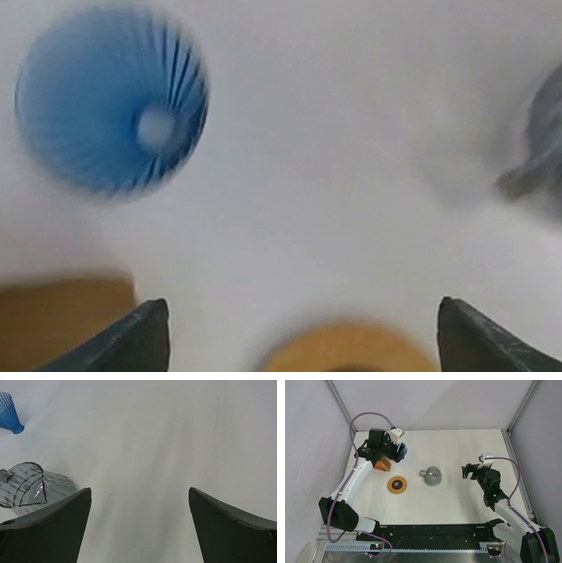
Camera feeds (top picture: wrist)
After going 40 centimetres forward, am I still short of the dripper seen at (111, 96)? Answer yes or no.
No
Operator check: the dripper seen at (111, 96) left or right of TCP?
Left, no doubt.
